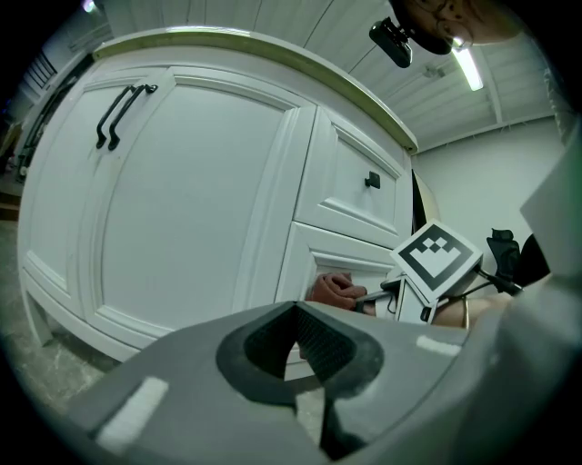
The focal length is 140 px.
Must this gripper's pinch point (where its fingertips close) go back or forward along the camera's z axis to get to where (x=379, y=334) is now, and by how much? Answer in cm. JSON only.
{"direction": "back", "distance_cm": 5.8}

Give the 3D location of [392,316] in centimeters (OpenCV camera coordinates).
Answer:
(9.5, 7.9, 10.0)

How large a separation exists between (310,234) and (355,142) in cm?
21.2

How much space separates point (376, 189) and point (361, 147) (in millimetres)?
91

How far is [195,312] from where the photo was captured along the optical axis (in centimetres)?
13.5

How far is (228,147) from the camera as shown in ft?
0.501

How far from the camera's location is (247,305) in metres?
0.155

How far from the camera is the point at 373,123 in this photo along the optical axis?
0.860ft

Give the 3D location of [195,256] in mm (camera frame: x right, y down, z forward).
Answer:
(-111, 27, 139)

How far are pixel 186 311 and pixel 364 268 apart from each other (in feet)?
0.921

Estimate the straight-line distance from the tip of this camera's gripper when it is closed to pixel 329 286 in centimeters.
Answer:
5.8

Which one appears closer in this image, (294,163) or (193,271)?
(193,271)

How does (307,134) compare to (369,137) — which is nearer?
(307,134)

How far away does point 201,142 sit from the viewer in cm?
13.9

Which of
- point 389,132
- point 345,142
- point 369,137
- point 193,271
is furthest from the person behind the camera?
point 389,132

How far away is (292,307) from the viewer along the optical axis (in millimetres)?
99

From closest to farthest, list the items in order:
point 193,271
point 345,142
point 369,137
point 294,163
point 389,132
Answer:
point 193,271, point 294,163, point 345,142, point 369,137, point 389,132

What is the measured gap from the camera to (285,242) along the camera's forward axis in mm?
175

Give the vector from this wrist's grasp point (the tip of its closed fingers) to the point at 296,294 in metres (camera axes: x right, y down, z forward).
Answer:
(-0.002, 0.031, 0.067)

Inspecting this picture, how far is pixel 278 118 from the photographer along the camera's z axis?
177 mm

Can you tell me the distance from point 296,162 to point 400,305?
20.5 centimetres

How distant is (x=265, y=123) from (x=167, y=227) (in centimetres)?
19.3

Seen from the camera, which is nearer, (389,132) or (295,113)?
(295,113)

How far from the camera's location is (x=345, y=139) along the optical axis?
22.1 cm

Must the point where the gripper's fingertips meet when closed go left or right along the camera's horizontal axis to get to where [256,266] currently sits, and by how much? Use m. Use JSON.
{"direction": "left", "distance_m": 0.050}

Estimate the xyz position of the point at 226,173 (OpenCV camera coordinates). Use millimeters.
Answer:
(-80, -75, 153)

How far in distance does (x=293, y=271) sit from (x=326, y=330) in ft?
0.349
